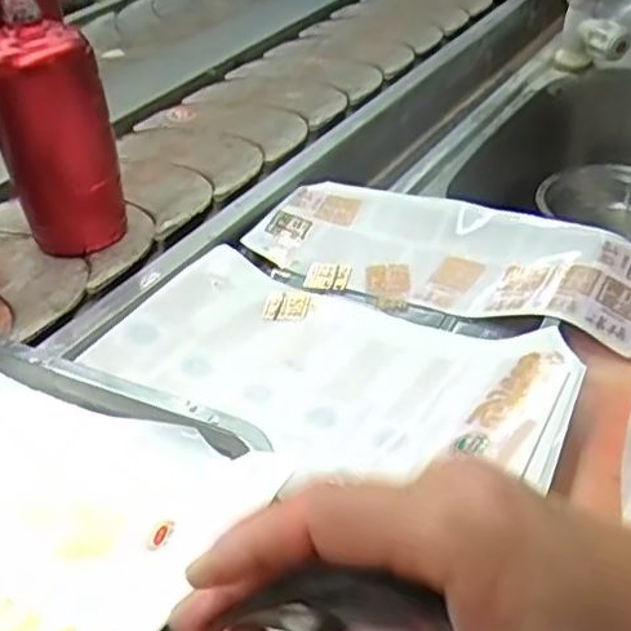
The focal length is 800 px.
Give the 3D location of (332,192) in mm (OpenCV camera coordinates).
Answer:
(15, -109, 716)

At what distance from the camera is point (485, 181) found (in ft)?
3.151

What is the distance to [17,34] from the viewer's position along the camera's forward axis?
1.894 ft

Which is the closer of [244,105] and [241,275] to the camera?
[241,275]

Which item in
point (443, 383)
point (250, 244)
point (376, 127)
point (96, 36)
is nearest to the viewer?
point (443, 383)

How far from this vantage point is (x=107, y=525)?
386 millimetres

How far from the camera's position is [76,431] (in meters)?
0.440

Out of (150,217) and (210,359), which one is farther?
(150,217)

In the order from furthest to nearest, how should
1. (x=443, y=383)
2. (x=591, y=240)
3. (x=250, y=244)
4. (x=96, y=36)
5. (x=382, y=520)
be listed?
(x=96, y=36)
(x=250, y=244)
(x=591, y=240)
(x=443, y=383)
(x=382, y=520)

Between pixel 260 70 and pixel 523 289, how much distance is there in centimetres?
56.7

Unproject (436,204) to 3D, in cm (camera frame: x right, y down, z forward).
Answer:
(10.1, -9.2, 66.8)

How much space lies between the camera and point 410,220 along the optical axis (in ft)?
2.184

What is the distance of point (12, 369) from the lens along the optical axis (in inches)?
19.36

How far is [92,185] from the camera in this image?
0.629 m

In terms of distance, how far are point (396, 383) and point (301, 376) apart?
65 mm

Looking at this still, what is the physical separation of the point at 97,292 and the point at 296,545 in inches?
17.20

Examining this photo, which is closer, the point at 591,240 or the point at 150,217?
the point at 591,240

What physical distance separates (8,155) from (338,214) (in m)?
0.271

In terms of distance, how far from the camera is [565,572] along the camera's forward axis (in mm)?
184

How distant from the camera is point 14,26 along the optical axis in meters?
0.576

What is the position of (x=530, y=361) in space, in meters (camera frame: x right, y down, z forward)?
(0.131, 0.028, 0.489)

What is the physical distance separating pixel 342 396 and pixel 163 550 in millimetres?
183

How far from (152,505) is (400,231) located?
34.8 cm
